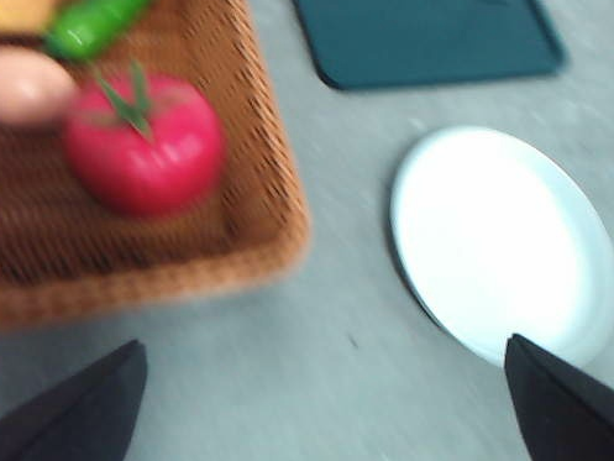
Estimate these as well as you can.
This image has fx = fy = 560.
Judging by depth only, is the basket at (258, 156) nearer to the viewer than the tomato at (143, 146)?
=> No.
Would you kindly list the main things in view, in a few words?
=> Basket, tomato, egg-like object, green vegetable-like item, yellow item, white dish, dark tray, gripper fingers
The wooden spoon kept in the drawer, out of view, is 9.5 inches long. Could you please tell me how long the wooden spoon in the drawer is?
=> The wooden spoon in the drawer is 9.5 inches long.
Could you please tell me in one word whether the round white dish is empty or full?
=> Empty
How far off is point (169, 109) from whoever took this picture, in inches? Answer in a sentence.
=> From where the picture was taken, point (169, 109) is about 11.7 inches away.
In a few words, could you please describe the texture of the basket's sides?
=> Woven, wicker-like texture
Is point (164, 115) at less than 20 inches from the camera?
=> Yes.
